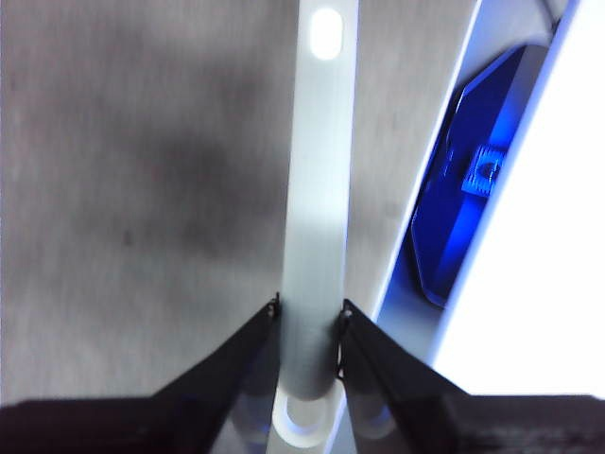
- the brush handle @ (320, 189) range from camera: 0.116 m
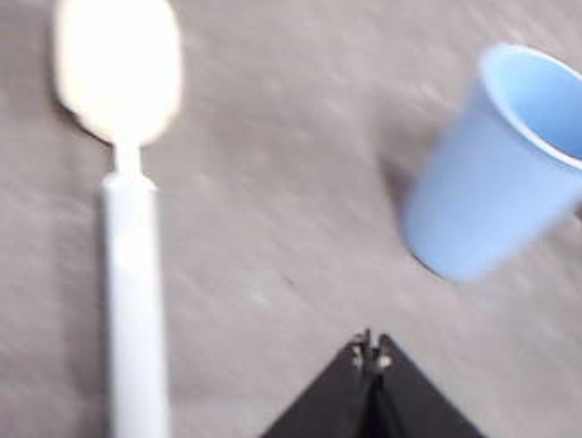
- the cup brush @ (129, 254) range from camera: 0.333 m
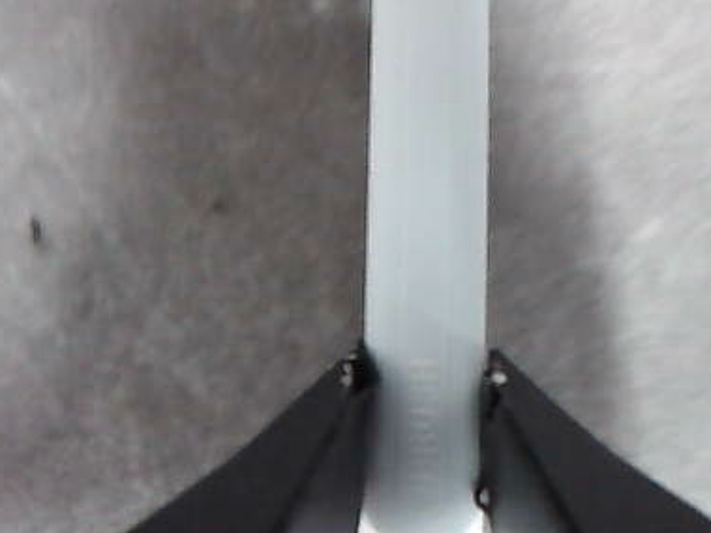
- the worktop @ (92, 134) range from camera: 0.144 m
